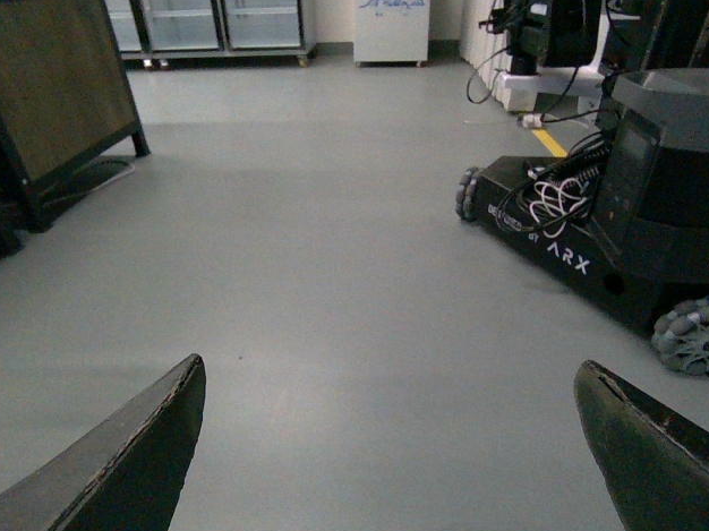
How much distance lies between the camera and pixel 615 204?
0.77 metres

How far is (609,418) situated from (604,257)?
34.96 inches

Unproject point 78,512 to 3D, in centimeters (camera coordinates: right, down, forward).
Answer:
(-3.7, 3.4, 6.0)

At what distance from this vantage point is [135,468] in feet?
0.23

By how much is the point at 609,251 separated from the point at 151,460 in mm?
839

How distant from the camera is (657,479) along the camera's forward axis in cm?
7.6

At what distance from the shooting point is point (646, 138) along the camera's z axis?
2.304 feet

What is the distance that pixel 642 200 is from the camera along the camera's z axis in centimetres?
71.4

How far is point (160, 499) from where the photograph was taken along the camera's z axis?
8.0cm

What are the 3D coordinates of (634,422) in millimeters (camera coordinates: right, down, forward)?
(50, 28, 80)

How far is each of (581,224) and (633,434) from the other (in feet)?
3.04

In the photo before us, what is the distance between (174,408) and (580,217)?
38.28 inches

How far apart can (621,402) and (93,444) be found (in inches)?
3.63

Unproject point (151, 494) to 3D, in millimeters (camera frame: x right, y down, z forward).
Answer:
(-35, 40, 77)

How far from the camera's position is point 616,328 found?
911 mm

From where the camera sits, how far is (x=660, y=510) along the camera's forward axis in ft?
0.25

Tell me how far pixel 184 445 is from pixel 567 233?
0.97m

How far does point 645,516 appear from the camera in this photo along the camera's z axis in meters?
0.08
